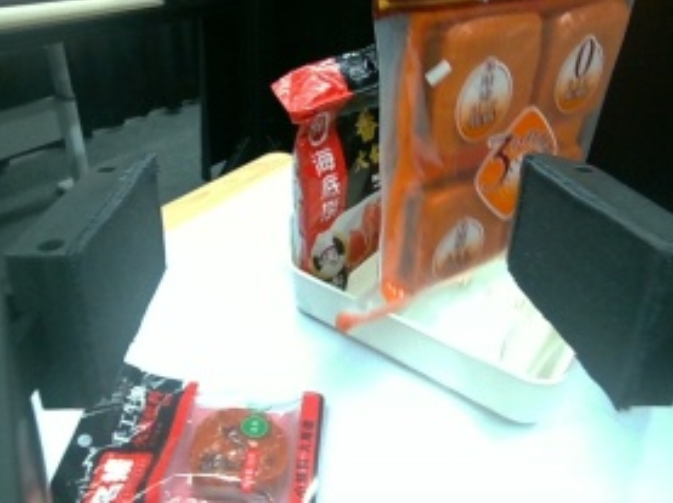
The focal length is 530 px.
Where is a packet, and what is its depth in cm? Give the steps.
Location: (173, 445)
Edge pixels: (76, 433), (319, 433)
Apparent size = 319 - 76 = 243 px
Physical size: about 15.2 cm
Distance from the camera = focal length * physical size / apparent size = 530 * 15.2 / 243 = 33.2 cm
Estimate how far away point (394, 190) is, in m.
0.266
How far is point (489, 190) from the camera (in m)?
0.286
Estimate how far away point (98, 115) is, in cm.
241.6
